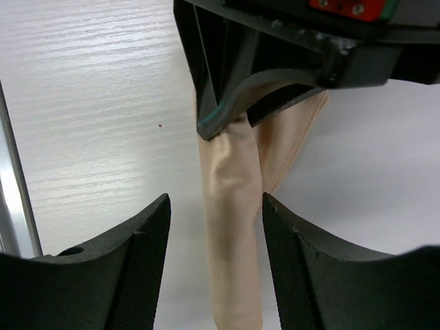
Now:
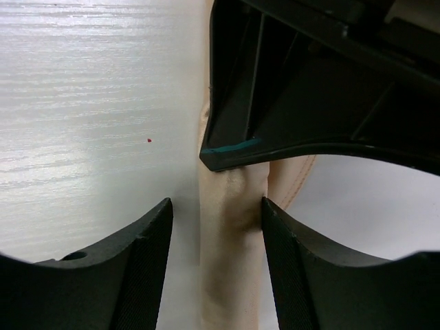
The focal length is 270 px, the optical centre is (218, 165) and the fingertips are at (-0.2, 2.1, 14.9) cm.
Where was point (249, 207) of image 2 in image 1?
[241, 180]
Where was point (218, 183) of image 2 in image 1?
[211, 153]
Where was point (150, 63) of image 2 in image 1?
[157, 65]
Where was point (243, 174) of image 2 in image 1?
[229, 140]
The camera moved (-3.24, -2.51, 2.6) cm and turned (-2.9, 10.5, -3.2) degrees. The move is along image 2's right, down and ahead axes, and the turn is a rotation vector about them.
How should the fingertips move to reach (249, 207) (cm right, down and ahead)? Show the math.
Same point in image 1: (241, 180)
Lens distortion: small
With the camera's turn undone = (241, 180) rotated by (2.9, -10.5, 3.2) degrees = (191, 166)
Shift in x = 191 - 249 = -58 px
Pixels from centre = 191 - 218 = -27 px
Depth = (focal length · move right - pixels from centre · move ahead) / shift = (270 · (-3.24) - (-27) · 2.6) / (-58) = (-874.8 - (-70.2)) / (-58) = -804.6 / (-58) = 13.9 cm
Right of the camera = (x - centre x) · depth / focal length = (249 - 218) · 13.9 / 270 = 1.6 cm
Down from the camera = (y - centre y) · depth / focal length = (207 - 165) · 13.9 / 270 = 2.2 cm
Offset = (right, down, depth) - fingertips = (1.6, 2.2, 13.9) - (-0.2, 2.1, 14.9) = (1.8, 0.1, -1.0) cm
Between the fingers? yes
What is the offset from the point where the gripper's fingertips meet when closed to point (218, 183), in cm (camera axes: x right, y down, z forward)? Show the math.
Same point in image 1: (211, 153)
Lens distortion: small
With the camera's turn undone = (211, 153) rotated by (2.9, -10.5, 3.2) degrees = (162, 137)
Shift in x = 162 - 218 = -56 px
Pixels from centre = 162 - 218 = -56 px
Depth = (focal length · move right - pixels from centre · move ahead) / shift = (270 · (-3.24) - (-56) · 2.6) / (-56) = (-874.8 - (-145.6)) / (-56) = -729.2 / (-56) = 13.0 cm
Right of the camera = (x - centre x) · depth / focal length = (218 - 218) · 13.0 / 270 = 0.0 cm
Down from the camera = (y - centre y) · depth / focal length = (183 - 165) · 13.0 / 270 = 0.9 cm
Offset = (right, down, depth) - fingertips = (0.0, 0.9, 13.0) - (-0.2, 2.1, 14.9) = (0.2, -1.2, -1.9) cm
Between the fingers? no
